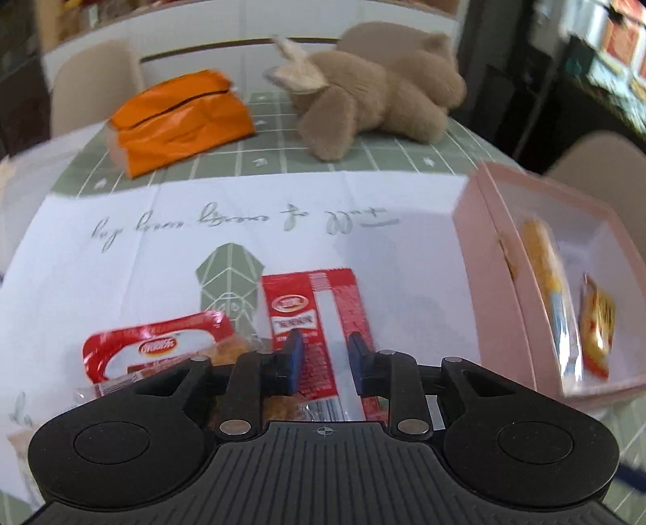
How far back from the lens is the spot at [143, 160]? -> 263mm
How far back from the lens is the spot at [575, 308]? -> 207mm
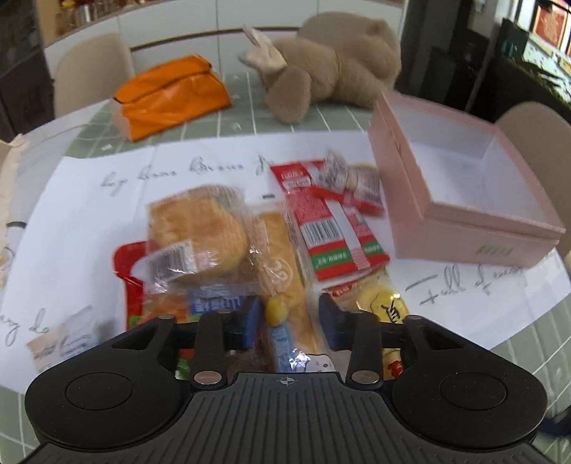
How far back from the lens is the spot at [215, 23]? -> 803mm
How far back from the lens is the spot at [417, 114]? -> 291mm
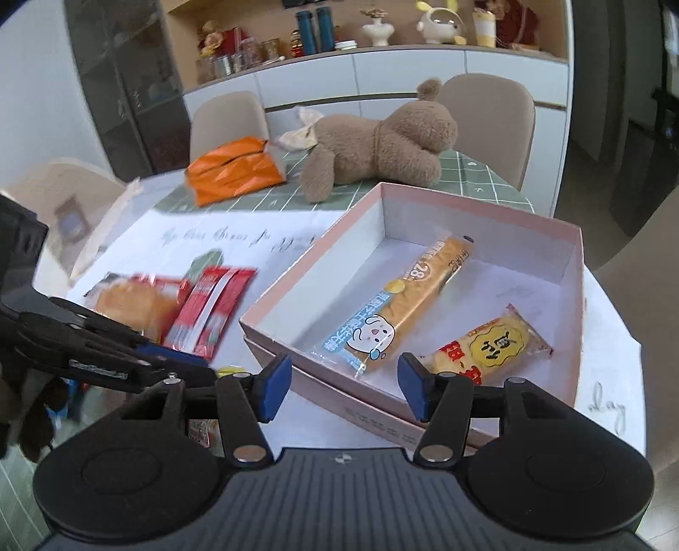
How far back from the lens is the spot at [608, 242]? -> 1364mm
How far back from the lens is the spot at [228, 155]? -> 459mm
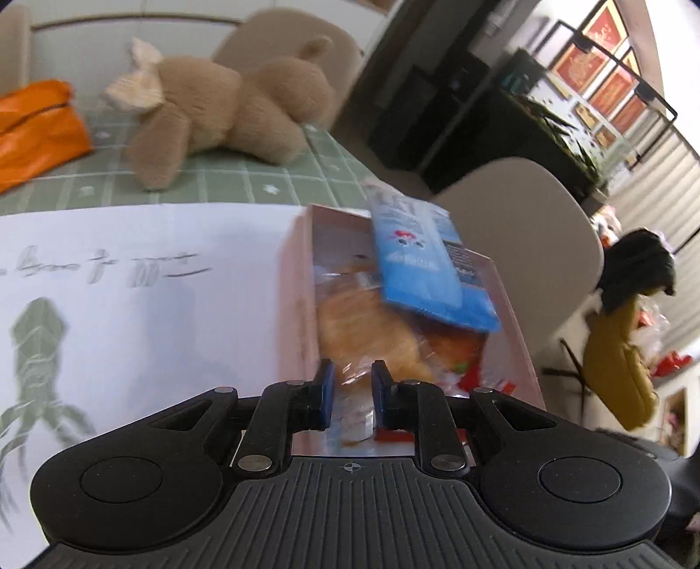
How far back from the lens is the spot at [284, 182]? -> 338mm
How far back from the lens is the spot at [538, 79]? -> 1519mm
